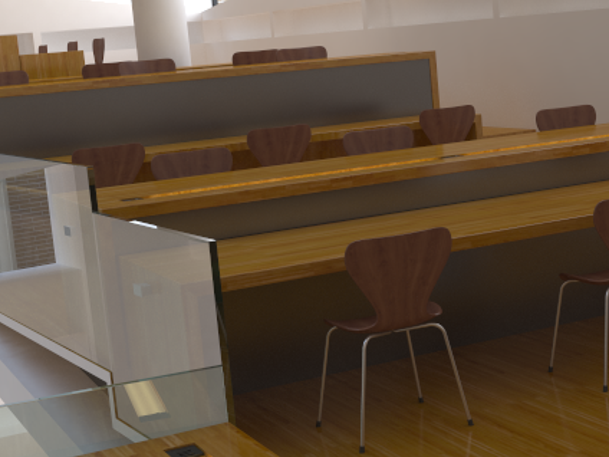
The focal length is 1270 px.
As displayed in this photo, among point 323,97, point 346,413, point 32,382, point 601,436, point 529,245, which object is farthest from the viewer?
point 323,97

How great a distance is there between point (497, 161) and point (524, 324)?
0.72m

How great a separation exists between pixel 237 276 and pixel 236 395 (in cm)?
95

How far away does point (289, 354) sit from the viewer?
200 inches

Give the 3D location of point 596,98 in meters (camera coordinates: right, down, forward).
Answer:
(1.88, -0.84, 8.05)

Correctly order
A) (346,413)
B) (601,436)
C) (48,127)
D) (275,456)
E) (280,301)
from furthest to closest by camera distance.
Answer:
(48,127) > (280,301) > (346,413) > (601,436) > (275,456)

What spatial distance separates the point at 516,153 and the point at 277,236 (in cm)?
119

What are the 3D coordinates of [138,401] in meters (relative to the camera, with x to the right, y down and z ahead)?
(-0.47, 0.50, 3.78)

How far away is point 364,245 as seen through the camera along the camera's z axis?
4077mm

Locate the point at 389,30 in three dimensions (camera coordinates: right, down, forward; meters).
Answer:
(0.72, -1.65, 10.63)

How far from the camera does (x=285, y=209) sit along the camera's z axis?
506cm

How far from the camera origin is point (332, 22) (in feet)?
40.1

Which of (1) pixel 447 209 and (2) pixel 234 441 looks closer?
(2) pixel 234 441

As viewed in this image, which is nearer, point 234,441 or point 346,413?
point 234,441

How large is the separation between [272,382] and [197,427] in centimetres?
123

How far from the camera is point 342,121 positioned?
821 cm

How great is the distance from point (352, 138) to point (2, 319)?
6.16ft

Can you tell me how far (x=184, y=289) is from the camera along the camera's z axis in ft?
13.2

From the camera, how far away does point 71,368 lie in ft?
19.9

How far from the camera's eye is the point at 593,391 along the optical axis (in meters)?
4.52

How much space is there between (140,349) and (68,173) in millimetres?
830

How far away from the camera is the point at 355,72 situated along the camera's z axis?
26.9ft

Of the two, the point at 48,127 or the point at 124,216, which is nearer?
the point at 124,216
